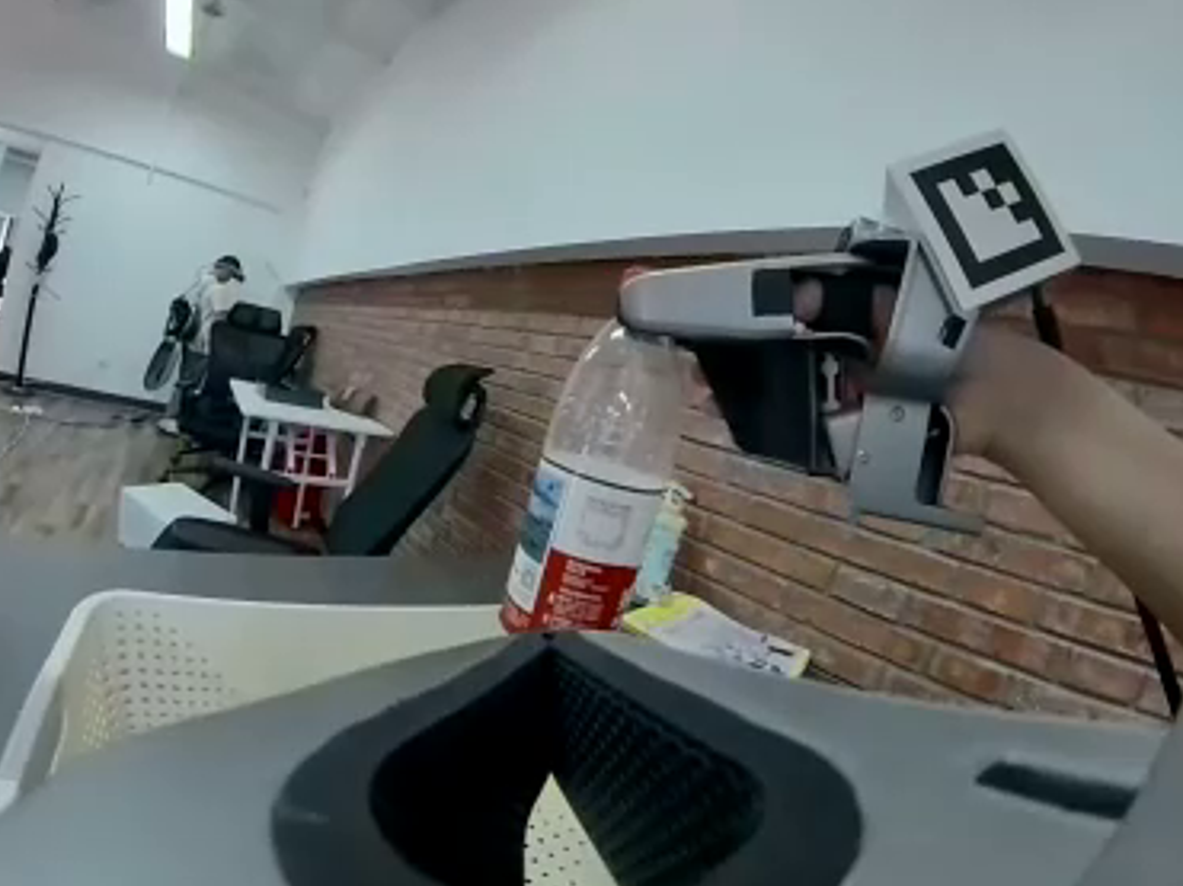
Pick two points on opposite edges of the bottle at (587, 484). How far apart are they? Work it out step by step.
Real size ~ 5.8 cm
Edge pixels: (540, 468), (657, 509)
Apparent size = sqrt((657 - 540)**2 + (509 - 468)**2) = 124 px
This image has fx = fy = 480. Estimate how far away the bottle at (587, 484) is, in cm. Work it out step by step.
Depth = focal length * real size / apparent size = 480 * 5.8 / 124 = 22.5 cm
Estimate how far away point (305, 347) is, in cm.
323.5
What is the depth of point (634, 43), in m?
1.055
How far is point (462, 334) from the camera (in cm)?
168.6
